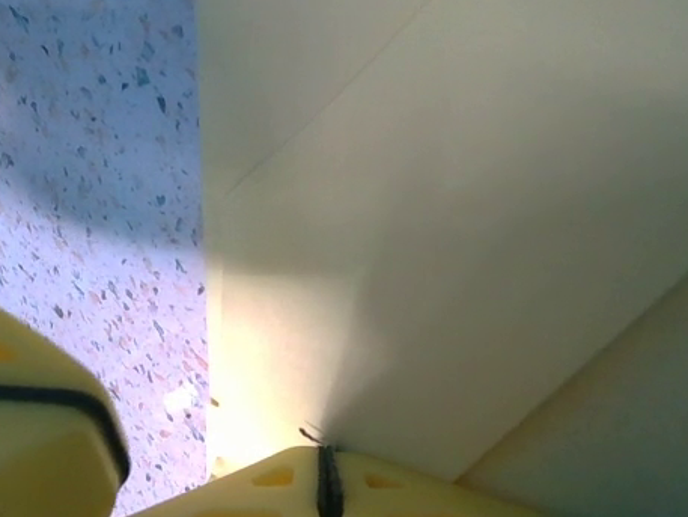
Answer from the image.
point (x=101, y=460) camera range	0.060 meters
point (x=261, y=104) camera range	0.077 meters
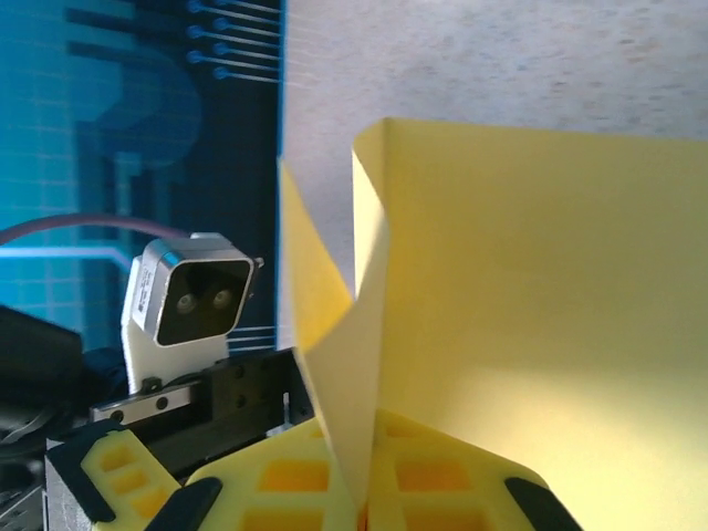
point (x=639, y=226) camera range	0.169 meters
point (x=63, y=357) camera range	0.223 meters
